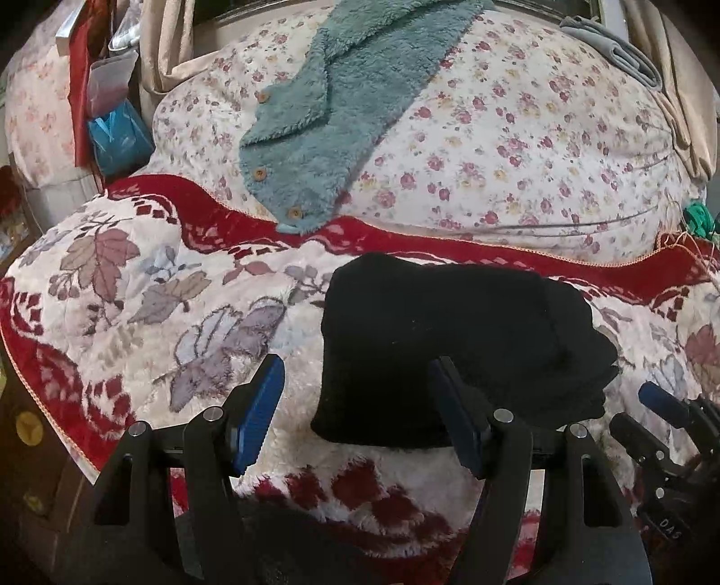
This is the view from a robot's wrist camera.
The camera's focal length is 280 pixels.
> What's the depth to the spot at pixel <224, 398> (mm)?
It's 176 mm away.
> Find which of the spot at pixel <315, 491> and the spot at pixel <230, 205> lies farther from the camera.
It would be the spot at pixel <230, 205>.
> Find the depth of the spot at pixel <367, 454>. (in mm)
About 154 mm from the camera.
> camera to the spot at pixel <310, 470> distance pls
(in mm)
The camera is 146 mm from the spot at pixel <310, 470>.
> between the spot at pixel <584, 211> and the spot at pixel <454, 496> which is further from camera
The spot at pixel <584, 211> is the more distant one.
